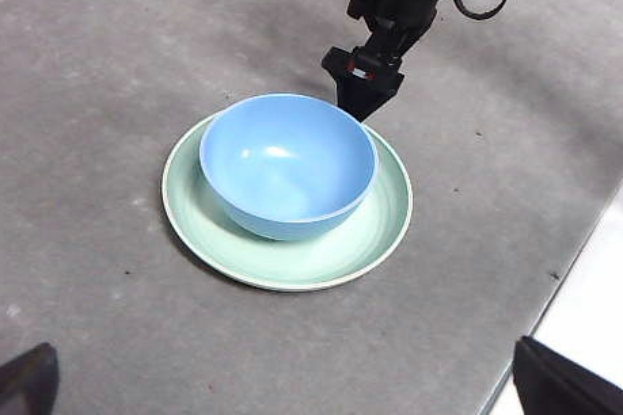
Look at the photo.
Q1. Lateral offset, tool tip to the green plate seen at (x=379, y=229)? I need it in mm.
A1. right: 71 mm

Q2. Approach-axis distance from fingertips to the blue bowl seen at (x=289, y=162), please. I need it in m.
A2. ~0.405 m

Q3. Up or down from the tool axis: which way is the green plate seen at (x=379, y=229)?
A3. down

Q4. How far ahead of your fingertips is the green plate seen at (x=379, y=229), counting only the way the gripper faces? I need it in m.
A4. ~0.347 m

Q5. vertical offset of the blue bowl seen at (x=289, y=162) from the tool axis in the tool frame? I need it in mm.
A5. down: 76 mm

